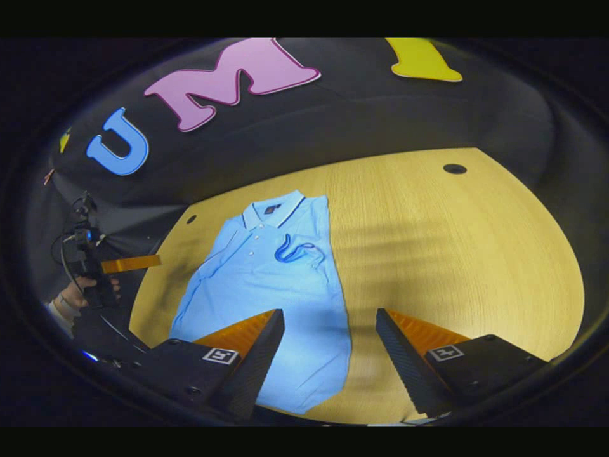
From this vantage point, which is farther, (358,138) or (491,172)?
(358,138)

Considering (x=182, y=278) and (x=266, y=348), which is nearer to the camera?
(x=266, y=348)

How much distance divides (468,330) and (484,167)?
441mm

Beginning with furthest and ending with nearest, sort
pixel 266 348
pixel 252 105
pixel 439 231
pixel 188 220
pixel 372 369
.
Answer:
1. pixel 188 220
2. pixel 252 105
3. pixel 439 231
4. pixel 372 369
5. pixel 266 348

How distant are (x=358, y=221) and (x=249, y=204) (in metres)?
0.362

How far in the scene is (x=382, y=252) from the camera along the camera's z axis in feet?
1.013

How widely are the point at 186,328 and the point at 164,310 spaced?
149 mm

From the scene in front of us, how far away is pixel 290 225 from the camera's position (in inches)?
17.45

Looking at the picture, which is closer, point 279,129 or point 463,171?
point 463,171

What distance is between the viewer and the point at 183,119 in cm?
42.5

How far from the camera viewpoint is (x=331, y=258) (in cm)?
33.9

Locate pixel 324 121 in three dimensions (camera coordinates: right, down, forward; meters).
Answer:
(0.045, -0.321, 0.465)

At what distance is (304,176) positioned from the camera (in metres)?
0.603

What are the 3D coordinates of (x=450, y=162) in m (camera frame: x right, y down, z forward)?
(0.366, -0.197, 0.395)

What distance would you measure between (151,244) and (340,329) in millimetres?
932

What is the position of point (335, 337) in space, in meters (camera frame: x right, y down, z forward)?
(0.039, 0.171, 0.241)

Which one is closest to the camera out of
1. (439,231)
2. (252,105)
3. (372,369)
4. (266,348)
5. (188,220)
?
(266,348)

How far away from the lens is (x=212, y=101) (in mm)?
409

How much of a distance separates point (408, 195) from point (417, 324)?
34.0 centimetres

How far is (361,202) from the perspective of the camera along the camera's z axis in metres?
0.417

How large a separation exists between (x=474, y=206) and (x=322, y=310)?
0.351m

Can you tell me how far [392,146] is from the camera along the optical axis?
50.3 centimetres

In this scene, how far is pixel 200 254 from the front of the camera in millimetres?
528
